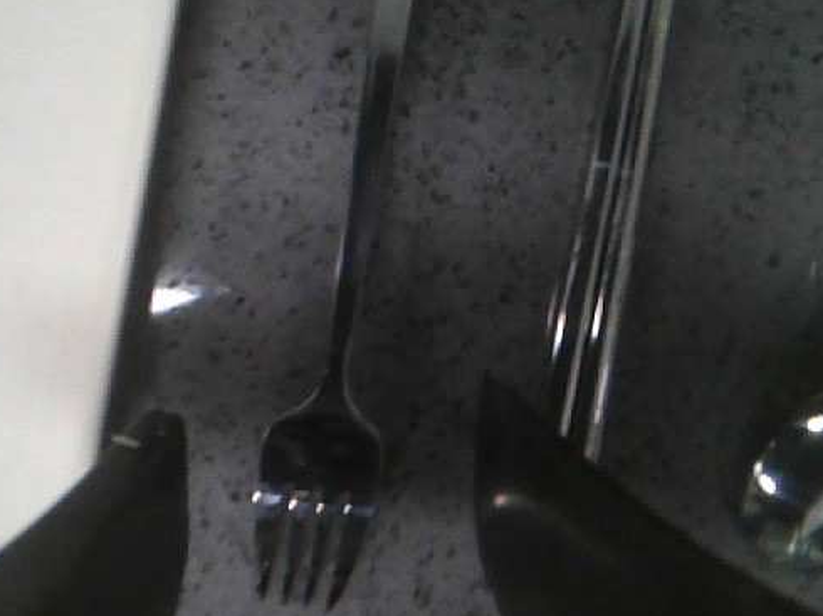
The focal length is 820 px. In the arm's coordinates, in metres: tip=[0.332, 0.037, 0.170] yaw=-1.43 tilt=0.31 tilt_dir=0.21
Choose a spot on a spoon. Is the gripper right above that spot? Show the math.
Spoon: pixel (802, 512)
Going straight down, the gripper lands at: (344, 380)
Error right in the picture ≈ 0.095 m
Error up in the picture ≈ -0.030 m
Picture right, in the arm's axes = (cos(yaw), sin(yaw)) = (cos(-1.43), sin(-1.43)) = (0.140, -0.990)
Picture up, in the arm's axes = (-sin(yaw), cos(yaw)) = (0.990, 0.140)
Move = error right × picture right + error up × picture up = 0.095 × (0.140, -0.990) + (-0.030) × (0.990, 0.140) = (-0.016, -0.098) m
New position = tip + move = (0.332, 0.037) + (-0.016, -0.098) = (0.316, -0.061) m
Distance to move = √((-0.016)² + (-0.098)²) = 0.099 m
Lined up (within 0.02 m)? 0.099 ≥ 0.02, so no
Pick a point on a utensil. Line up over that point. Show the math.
Utensil: pixel (319, 464)
Going straight down, the gripper lands at: (344, 380)
Error right in the picture ≈ -0.005 m
Error up in the picture ≈ -0.017 m
Picture right, in the arm's axes = (cos(yaw), sin(yaw)) = (cos(-1.43), sin(-1.43)) = (0.140, -0.990)
Picture up, in the arm's axes = (-sin(yaw), cos(yaw)) = (0.990, 0.140)
Move = error right × picture right + error up × picture up = -0.005 × (0.140, -0.990) + (-0.017) × (0.990, 0.140) = (-0.018, 0.003) m
New position = tip + move = (0.332, 0.037) + (-0.018, 0.003) = (0.314, 0.040) m
Distance to move = √((-0.018)² + 0.003²) = 0.018 m
Lined up before moving (within 0.02 m)? 0.018 < 0.02, so yes
